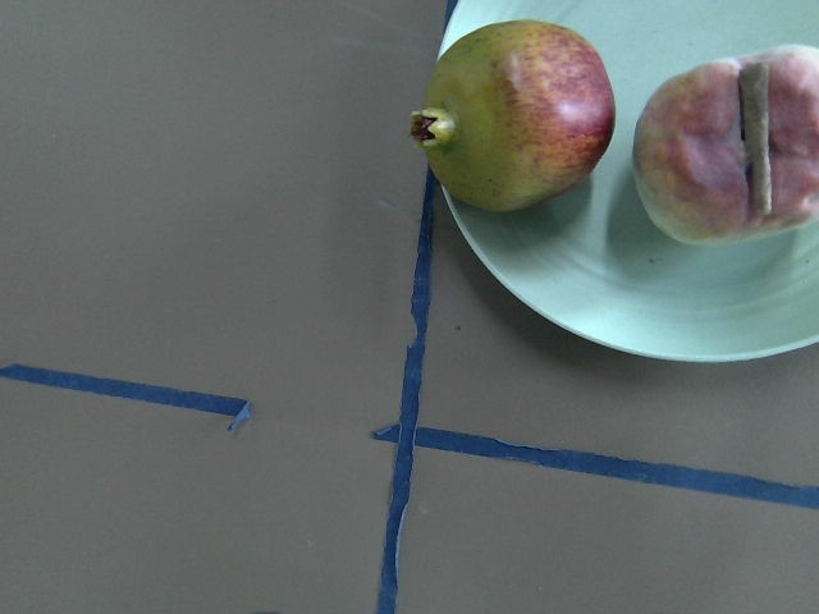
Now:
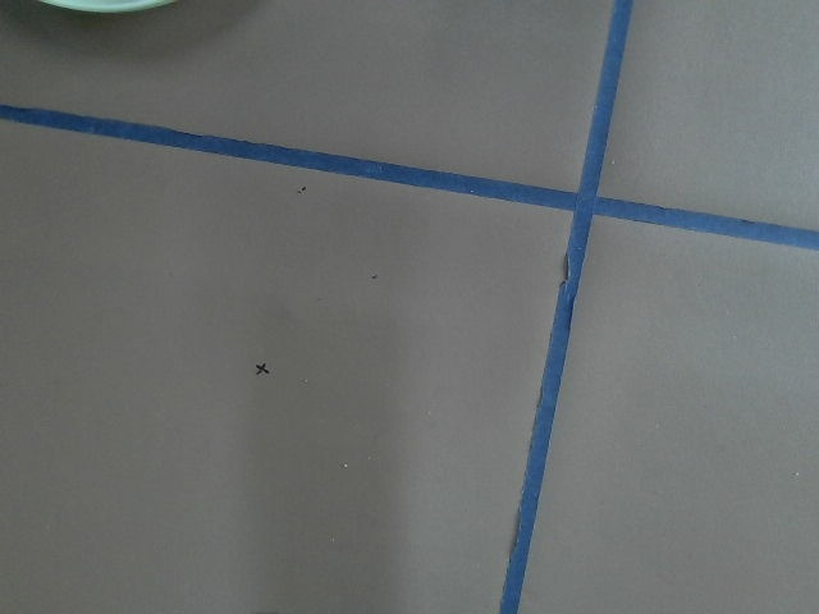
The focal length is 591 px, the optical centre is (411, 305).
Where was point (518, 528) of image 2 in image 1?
out of view
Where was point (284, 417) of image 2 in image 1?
out of view
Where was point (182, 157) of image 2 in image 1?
[773, 515]
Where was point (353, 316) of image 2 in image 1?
out of view
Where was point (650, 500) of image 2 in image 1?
out of view
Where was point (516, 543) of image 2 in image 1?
out of view
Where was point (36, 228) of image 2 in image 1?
[573, 598]
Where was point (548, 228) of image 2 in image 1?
out of view
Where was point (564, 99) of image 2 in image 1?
out of view
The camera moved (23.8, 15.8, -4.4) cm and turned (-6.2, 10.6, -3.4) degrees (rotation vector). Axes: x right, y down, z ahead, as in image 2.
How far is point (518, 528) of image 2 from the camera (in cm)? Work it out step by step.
Same point in image 1: out of view, so can't triangulate
Estimated depth ≈ 34.3 cm
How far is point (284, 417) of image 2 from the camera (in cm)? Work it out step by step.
Same point in image 1: out of view, so can't triangulate
Estimated depth ≈ 34.8 cm
